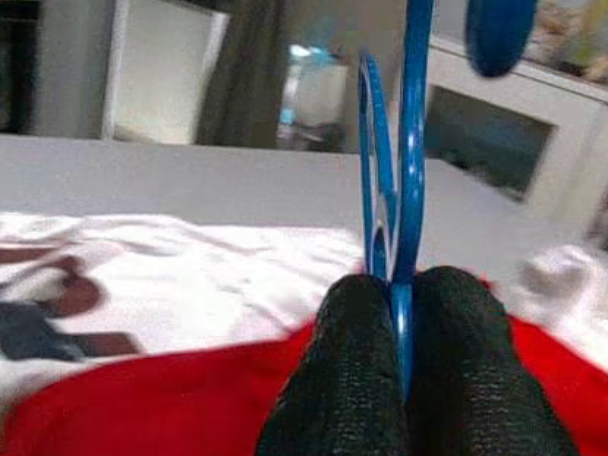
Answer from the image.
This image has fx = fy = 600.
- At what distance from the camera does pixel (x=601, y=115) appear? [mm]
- The depth is 1025 mm.
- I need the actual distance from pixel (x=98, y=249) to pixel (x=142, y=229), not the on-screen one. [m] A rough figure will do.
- About 0.04 m.
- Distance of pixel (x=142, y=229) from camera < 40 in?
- yep
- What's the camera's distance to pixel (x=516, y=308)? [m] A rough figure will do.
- Close to 0.42 m.
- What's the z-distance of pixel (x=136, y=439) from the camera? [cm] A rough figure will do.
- About 26 cm.
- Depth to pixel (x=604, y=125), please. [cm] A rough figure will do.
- 103 cm from the camera.
